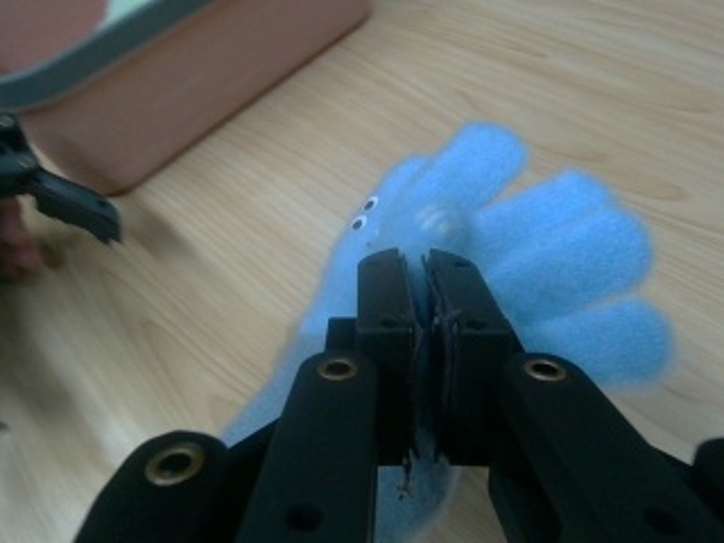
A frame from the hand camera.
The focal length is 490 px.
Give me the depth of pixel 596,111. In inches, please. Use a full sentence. Pixel 596,111 has a depth from the camera of 10.8 inches.
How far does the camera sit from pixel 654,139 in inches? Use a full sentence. The distance between the lens and pixel 654,139 is 10.2 inches.
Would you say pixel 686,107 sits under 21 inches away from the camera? Yes
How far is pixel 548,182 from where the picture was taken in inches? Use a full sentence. The depth of pixel 548,182 is 9.7 inches.
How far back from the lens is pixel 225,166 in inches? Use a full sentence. Relative to the camera, pixel 225,166 sits at a depth of 11.7 inches.
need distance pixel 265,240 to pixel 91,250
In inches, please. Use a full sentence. The actual distance between pixel 265,240 and pixel 91,250 is close to 4.1 inches.
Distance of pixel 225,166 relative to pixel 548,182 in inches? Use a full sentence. A string stretched from pixel 548,182 to pixel 225,166 would measure 7.3 inches.
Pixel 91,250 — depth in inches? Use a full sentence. Seen from the camera, pixel 91,250 lies at a depth of 10.9 inches.
